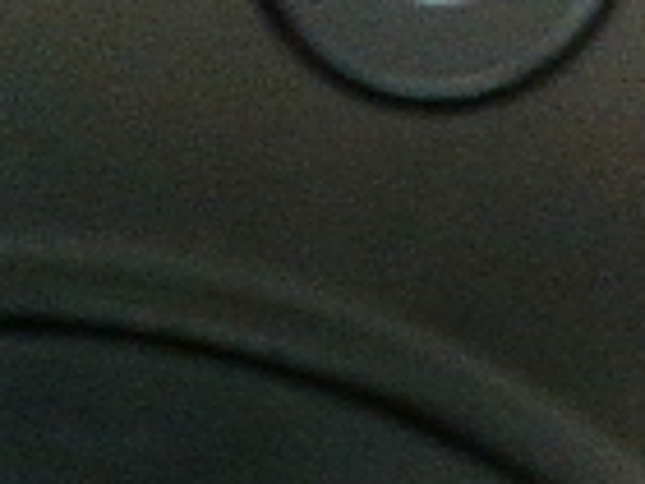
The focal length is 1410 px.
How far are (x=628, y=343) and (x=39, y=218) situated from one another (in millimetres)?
19

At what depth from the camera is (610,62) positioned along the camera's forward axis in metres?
0.04

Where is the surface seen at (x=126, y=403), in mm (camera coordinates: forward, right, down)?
(44, -6, 5)

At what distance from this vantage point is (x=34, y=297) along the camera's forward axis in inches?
1.77

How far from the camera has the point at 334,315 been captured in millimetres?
45

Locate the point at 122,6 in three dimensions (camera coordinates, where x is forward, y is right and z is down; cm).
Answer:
(4.6, -0.6, -0.7)

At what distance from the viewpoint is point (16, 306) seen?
45 millimetres

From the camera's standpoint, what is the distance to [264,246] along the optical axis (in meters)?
0.04

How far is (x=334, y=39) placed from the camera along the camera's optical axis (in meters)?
0.05

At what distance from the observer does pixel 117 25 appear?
0.151 ft

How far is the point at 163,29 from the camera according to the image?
0.05m

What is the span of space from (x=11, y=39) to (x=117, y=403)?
0.01 m

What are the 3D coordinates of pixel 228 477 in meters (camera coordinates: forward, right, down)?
(0.044, -0.003, 0.007)

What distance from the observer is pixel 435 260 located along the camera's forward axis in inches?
1.77
